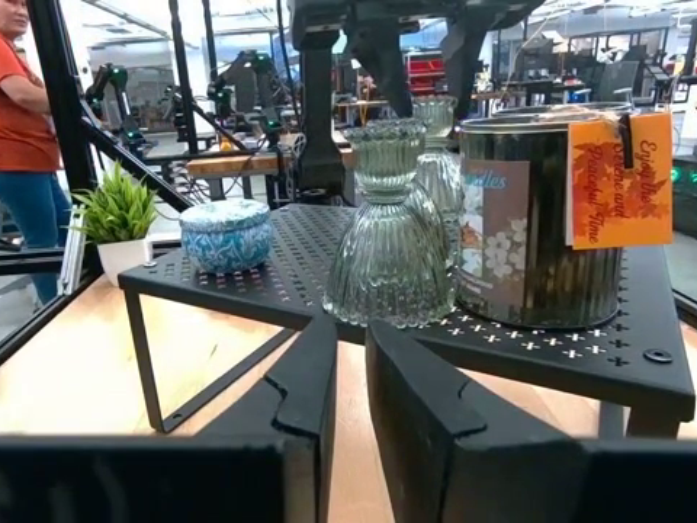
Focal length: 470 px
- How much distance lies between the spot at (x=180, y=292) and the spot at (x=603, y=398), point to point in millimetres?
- About 229 mm.
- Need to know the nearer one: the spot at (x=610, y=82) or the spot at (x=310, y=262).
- It looks like the spot at (x=310, y=262) is nearer.
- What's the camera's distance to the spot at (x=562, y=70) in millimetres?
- 3447 mm, roughly.
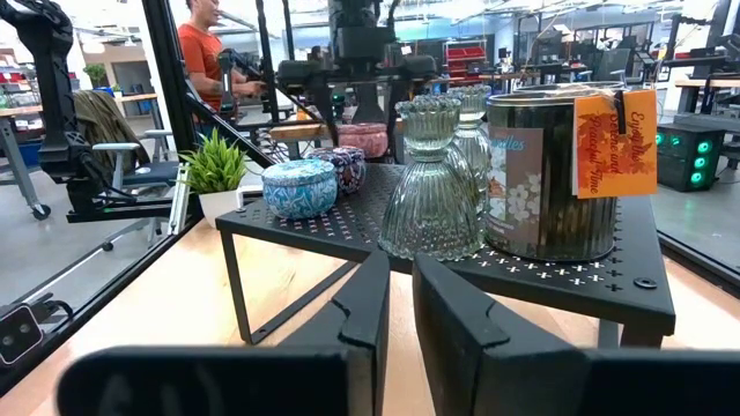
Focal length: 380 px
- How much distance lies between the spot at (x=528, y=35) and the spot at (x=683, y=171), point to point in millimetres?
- About 1813 mm.
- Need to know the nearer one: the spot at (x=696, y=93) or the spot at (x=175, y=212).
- It looks like the spot at (x=175, y=212) is nearer.
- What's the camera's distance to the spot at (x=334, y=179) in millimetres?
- 316 mm, roughly.
